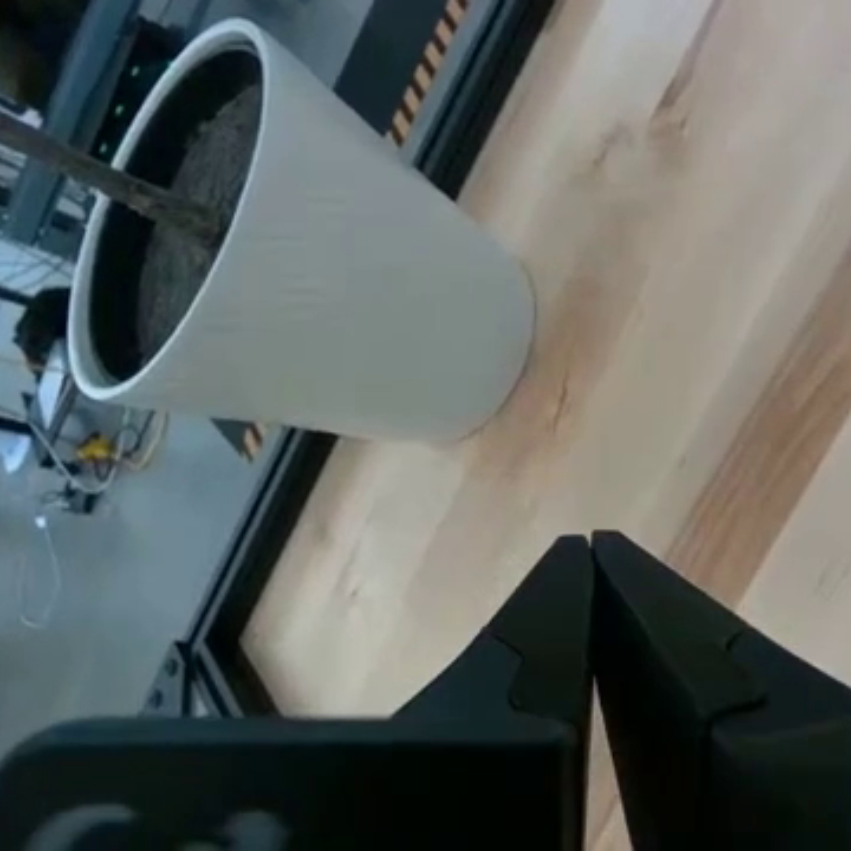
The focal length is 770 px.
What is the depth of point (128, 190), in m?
0.237
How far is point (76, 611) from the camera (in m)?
2.517
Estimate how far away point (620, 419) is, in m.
0.276
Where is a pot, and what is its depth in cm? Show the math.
Pixel: (355, 327)
Edge pixels: (175, 410), (403, 161)
Size in pixels = sqrt((403 - 175)^2 + (410 - 161)^2) = 338 px
Real size: about 11.1 cm
Depth = focal length * real size / size in pixels = 770 * 11.1 / 338 = 25.3 cm
